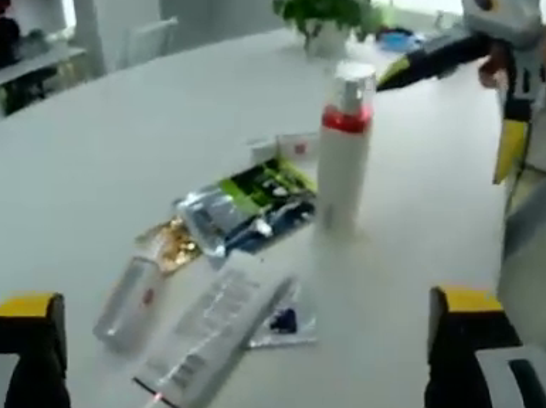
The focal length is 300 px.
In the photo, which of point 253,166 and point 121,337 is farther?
point 253,166

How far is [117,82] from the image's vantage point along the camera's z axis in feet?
2.685

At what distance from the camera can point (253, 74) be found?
0.778 metres

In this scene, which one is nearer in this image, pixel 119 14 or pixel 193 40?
pixel 119 14

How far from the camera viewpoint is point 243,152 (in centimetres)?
44.4

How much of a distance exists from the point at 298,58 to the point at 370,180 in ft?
2.289

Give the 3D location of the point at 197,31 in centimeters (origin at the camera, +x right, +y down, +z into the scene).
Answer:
(-85.3, -197.3, 300.4)

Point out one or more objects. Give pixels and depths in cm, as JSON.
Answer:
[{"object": "round white table", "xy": [70, 187], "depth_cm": 37.8}, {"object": "long white tube", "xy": [206, 353], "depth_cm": 18.8}, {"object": "small blue sachet", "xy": [281, 323], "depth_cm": 23.2}, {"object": "white pump bottle", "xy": [342, 166], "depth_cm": 25.2}, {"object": "potted plant", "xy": [322, 2], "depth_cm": 80.5}, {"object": "small bottle", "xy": [126, 299], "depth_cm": 21.6}]

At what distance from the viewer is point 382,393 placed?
181 mm

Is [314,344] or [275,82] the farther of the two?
[275,82]

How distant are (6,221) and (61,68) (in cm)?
289.1

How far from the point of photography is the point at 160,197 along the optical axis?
1.191 feet

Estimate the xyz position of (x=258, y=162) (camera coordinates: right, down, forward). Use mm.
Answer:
(-19, -57, 413)

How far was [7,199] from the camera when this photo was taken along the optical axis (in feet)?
1.147

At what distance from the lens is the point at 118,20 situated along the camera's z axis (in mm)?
2149

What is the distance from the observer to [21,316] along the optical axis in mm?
67

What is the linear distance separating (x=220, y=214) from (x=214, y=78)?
568mm

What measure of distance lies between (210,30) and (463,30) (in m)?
3.337
